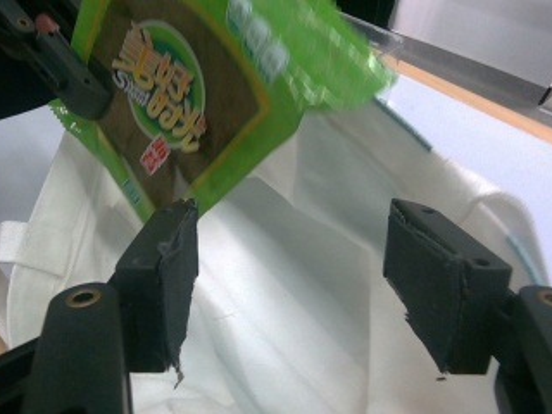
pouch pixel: (x=180, y=104)
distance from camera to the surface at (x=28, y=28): 17 cm
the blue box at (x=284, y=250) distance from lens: not in frame
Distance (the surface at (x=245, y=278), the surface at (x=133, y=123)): 16 cm
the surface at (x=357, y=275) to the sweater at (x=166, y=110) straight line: sweater not visible
